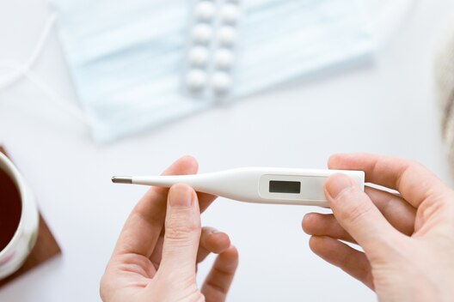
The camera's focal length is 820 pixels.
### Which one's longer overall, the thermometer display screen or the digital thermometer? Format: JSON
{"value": "digital thermometer"}

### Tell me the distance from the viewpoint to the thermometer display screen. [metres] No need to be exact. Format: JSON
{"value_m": 0.41}

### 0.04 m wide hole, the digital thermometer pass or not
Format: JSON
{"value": true}

